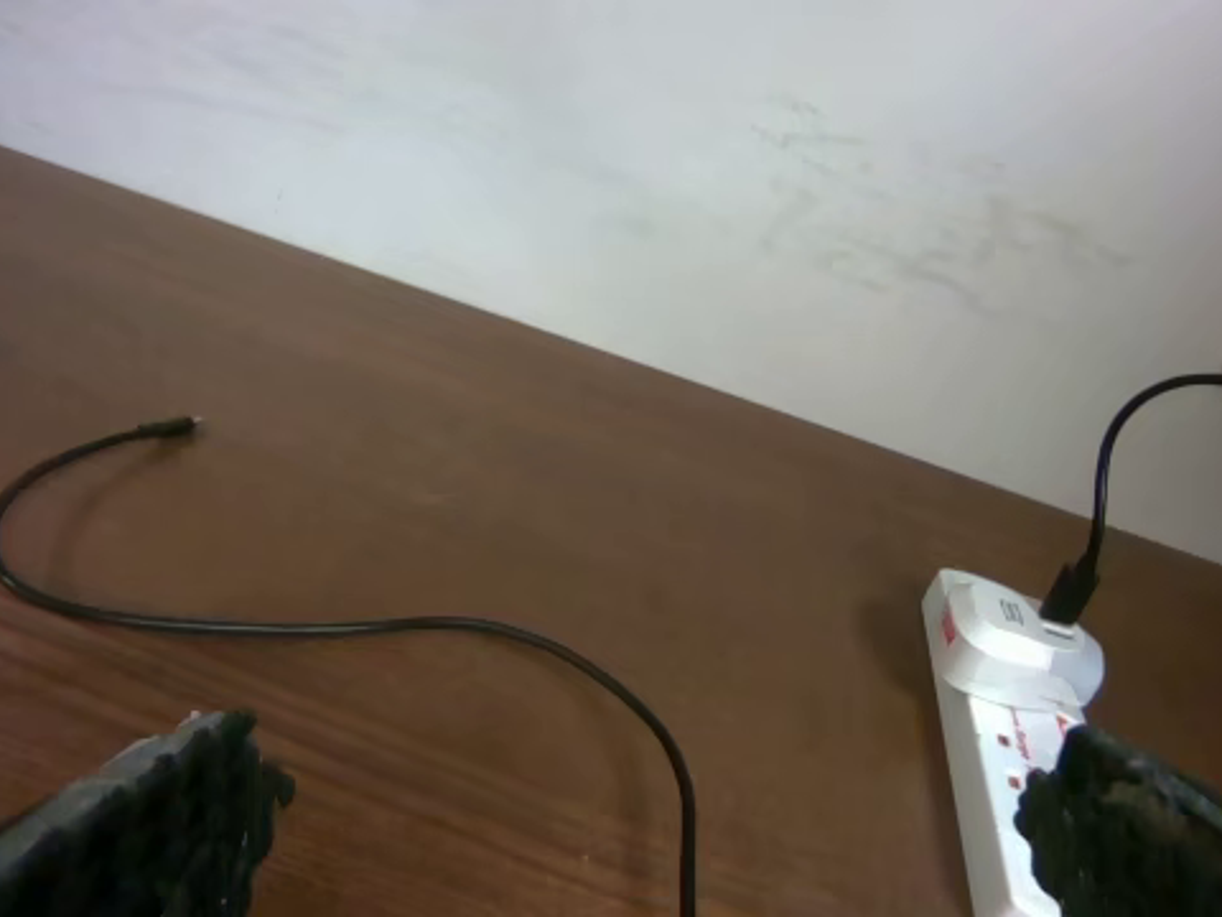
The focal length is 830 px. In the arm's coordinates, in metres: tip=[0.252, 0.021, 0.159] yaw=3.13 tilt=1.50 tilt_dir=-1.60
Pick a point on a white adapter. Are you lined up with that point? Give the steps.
White adapter: pixel (1017, 663)
Where the gripper would land, going straight down: below the image
Offset right in the image ≈ 0.191 m
Offset up in the image ≈ 0.200 m
Image right, in the arm's axes = (cos(yaw), sin(yaw)) = (cos(3.13), sin(3.13)) = (-1.000, 0.012)
Image up, in the arm's axes = (-sin(yaw), cos(yaw)) = (-0.012, -1.000)
Move = offset right · image right + offset up · image up = 0.191 · (-1.000, 0.012) + 0.200 · (-0.012, -1.000) = (-0.193, -0.198) m
Goal = tip + move = (0.252, 0.021) + (-0.193, -0.198) = (0.059, -0.177) m
Length of the move = √((-0.193)² + (-0.198)²) = 0.277 m
Lined up (within 0.02 m)? 0.277 ≥ 0.02, so no
